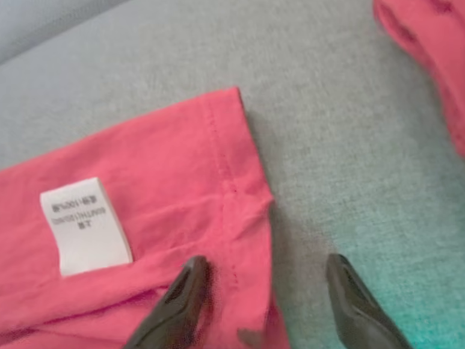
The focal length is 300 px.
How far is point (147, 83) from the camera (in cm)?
17.0
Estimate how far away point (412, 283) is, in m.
0.09
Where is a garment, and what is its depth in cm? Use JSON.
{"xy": [29, 327], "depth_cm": 10.8}
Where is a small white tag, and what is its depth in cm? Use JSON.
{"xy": [91, 240], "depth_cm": 10.5}
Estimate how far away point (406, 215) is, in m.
0.10
